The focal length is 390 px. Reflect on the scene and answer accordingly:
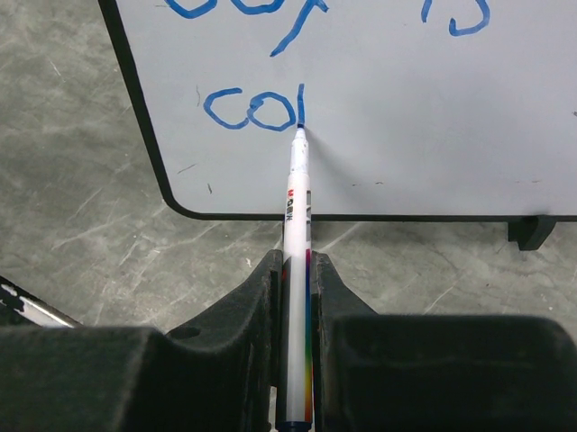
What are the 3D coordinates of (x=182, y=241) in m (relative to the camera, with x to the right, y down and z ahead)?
(-0.069, 0.017, 0.260)

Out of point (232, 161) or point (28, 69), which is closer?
point (232, 161)

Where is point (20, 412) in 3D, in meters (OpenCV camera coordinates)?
(-0.021, 0.016, 0.032)

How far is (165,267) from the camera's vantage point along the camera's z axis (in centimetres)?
25.9

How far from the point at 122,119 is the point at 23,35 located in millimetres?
82

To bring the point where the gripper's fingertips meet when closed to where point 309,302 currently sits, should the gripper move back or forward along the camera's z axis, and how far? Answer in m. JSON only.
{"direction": "back", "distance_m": 0.051}

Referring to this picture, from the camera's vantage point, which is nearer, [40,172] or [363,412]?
[363,412]

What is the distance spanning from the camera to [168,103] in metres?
0.178

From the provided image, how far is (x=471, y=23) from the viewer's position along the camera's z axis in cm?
14.6

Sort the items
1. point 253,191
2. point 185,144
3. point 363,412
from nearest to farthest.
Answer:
point 363,412 < point 185,144 < point 253,191

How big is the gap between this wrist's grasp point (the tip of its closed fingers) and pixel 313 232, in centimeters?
11.5

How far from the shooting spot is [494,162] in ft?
0.661

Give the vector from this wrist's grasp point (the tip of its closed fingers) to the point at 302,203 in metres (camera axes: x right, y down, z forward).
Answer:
(0.001, -0.023, 0.003)

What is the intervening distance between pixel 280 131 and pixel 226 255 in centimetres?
10.4

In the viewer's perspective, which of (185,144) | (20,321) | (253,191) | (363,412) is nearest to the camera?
(363,412)

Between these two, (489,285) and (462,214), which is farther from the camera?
(489,285)

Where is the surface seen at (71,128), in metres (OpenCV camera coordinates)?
(-0.140, -0.057, 0.261)

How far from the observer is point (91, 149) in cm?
26.1

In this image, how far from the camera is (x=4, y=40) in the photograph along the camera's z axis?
261 millimetres

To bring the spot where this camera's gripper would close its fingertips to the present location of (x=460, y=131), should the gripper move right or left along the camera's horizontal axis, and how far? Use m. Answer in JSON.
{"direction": "right", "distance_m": 0.080}

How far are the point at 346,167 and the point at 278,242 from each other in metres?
0.080

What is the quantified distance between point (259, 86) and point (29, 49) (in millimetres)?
187

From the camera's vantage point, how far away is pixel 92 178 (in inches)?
10.24

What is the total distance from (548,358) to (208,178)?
0.195 meters

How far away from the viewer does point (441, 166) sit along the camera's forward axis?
20.5 cm

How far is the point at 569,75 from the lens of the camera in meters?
0.162

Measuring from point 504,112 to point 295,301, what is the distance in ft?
0.480
